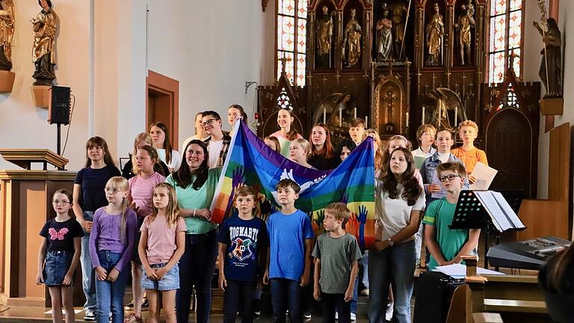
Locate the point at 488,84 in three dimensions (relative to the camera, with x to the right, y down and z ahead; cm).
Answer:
(416, -158, 1411)

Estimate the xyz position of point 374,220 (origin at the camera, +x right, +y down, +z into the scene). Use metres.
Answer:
(0.65, 0.44, 5.09)

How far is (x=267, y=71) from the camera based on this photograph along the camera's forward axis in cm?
1561

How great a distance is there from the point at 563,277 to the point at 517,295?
2.26m

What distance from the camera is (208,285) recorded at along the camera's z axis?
17.1 feet

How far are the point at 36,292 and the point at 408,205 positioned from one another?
3528 millimetres

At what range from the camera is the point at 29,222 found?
6.28 metres

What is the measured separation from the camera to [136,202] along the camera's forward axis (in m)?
5.41

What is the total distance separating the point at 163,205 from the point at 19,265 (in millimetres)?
2153

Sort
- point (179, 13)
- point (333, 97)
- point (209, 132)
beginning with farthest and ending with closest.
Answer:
1. point (333, 97)
2. point (179, 13)
3. point (209, 132)

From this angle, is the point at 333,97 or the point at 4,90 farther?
the point at 333,97

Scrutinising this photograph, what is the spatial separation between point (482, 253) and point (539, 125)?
177 inches

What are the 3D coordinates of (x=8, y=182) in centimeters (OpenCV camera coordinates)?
(-257, 20, 631)

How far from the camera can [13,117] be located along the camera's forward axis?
26.8 feet

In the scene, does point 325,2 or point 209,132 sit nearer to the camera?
point 209,132

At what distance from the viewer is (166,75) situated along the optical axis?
963cm

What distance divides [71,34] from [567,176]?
7.04 metres

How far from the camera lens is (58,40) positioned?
820 cm

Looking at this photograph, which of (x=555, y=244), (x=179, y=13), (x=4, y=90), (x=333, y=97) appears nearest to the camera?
(x=555, y=244)

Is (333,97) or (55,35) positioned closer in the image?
(55,35)

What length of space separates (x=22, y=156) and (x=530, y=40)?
11060mm

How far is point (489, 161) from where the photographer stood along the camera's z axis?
13414 mm

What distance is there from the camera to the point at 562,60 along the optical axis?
408 inches
